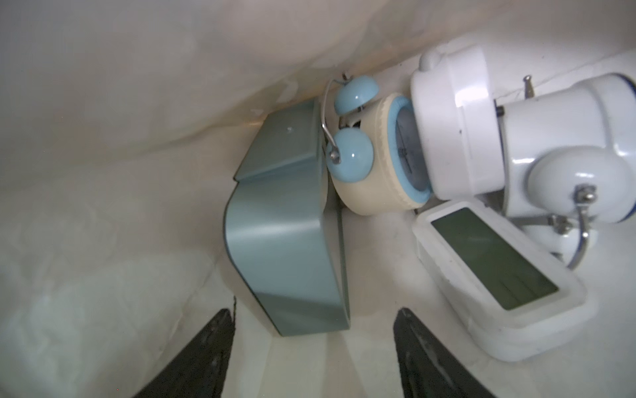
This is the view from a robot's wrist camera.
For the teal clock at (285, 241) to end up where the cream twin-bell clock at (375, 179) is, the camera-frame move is 53 millimetres right, 28 millimetres up and 58 millimetres forward.
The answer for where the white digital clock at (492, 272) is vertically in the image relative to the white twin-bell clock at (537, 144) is down.
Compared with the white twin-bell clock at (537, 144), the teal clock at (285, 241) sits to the left in the photo.
